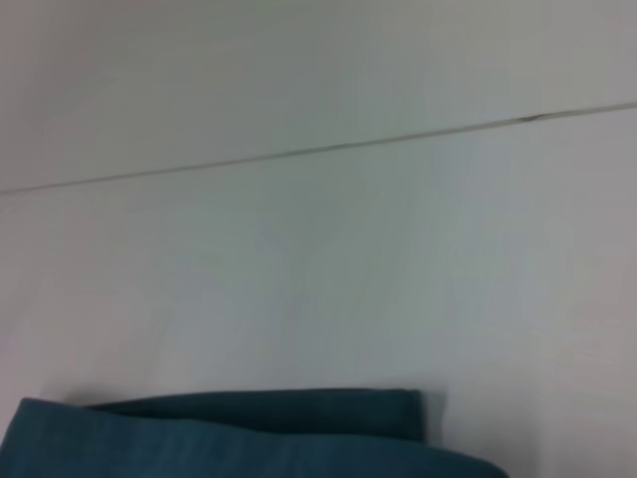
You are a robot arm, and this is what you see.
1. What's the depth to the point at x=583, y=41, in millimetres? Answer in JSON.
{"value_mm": 320}
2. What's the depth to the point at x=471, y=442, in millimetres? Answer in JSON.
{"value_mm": 242}
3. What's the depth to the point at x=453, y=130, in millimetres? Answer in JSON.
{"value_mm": 330}
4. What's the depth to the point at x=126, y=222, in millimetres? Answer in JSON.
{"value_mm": 418}
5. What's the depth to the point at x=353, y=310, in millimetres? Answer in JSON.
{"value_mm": 298}
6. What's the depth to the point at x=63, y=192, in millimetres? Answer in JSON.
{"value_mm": 473}
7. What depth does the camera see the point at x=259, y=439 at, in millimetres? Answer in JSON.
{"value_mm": 276}
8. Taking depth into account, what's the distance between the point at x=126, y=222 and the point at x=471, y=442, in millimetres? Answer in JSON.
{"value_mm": 278}
